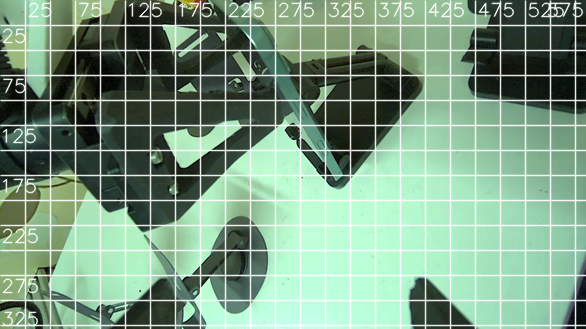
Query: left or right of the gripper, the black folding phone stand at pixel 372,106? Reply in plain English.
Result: To line up with the black folding phone stand at pixel 372,106, the gripper must shift right.
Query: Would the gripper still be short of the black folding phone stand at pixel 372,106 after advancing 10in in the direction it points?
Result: No
